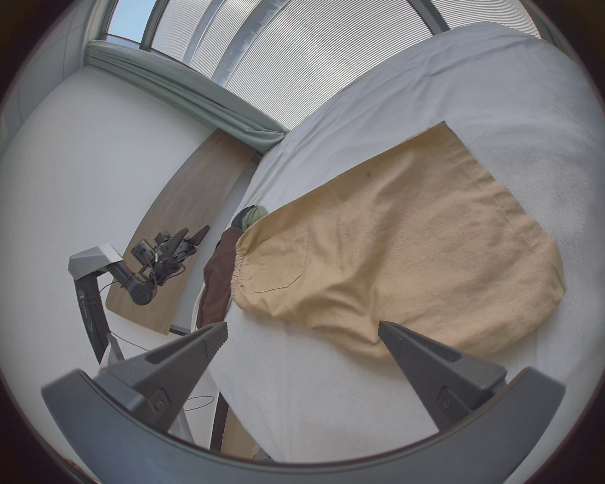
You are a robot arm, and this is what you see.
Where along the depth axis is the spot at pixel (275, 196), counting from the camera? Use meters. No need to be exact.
From where the picture was taken, the spot at pixel (275, 196) is about 0.54 m away.
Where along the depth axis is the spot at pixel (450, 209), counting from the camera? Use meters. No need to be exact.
From where the picture was taken, the spot at pixel (450, 209) is about 0.13 m away.
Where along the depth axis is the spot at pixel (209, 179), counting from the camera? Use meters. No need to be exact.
From where the picture was taken, the spot at pixel (209, 179) is about 1.01 m away.
